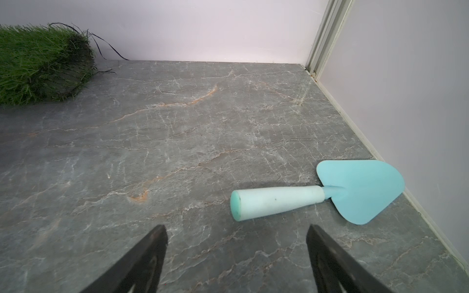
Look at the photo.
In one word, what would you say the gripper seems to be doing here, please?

Reaching

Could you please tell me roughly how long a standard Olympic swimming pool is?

About 50 metres

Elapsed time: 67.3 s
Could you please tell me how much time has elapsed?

67.3 seconds

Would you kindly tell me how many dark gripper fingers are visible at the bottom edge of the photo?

There are two dark gripper fingers visible.

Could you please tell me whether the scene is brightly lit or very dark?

The scene is fairly brightly lit, with soft, even light.

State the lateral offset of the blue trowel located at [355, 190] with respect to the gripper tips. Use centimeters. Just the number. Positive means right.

14

